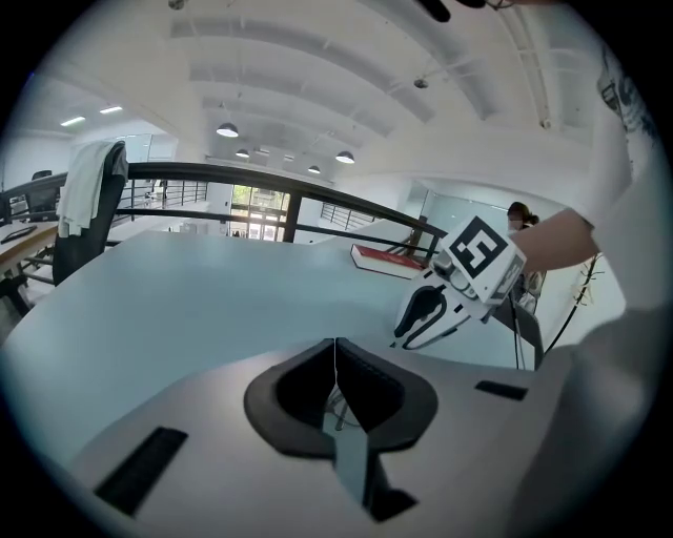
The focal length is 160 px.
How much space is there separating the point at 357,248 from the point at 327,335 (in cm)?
44.2

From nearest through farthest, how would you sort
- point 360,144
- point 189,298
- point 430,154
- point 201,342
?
1. point 201,342
2. point 189,298
3. point 430,154
4. point 360,144

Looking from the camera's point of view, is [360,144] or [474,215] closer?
[474,215]

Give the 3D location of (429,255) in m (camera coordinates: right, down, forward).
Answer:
(1.017, -0.073, 1.542)

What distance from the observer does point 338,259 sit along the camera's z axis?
606mm

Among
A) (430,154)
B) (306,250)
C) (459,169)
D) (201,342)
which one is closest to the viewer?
(201,342)

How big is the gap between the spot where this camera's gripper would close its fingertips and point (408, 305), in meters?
0.15

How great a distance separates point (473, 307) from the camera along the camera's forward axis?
5.59 inches

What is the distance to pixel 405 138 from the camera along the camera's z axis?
3697 millimetres

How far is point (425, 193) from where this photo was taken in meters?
4.81

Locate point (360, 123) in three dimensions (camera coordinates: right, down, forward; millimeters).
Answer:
(781, -4232, 3842)

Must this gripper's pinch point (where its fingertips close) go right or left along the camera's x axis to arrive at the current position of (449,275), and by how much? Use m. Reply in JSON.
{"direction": "right", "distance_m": 0.133}

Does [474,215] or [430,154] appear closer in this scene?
[474,215]

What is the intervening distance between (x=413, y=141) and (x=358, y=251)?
16.138 ft

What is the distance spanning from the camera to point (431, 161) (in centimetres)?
315.2

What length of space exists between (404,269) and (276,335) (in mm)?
524

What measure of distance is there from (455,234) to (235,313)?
0.33 m

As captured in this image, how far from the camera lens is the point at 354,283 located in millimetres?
446

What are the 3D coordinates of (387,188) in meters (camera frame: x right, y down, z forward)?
(1.674, -2.344, 4.585)

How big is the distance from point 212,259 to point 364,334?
0.41 meters

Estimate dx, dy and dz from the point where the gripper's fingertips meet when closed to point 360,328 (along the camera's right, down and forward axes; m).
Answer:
(0.038, 0.065, 0.160)

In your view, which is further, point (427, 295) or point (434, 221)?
point (434, 221)

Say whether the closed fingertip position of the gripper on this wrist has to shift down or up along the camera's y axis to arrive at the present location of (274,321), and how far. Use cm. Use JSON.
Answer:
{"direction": "down", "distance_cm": 4.1}

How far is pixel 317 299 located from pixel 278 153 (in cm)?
692.5

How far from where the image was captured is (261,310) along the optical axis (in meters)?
0.25

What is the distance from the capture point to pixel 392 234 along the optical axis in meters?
3.36

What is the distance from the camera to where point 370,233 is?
308.5 centimetres
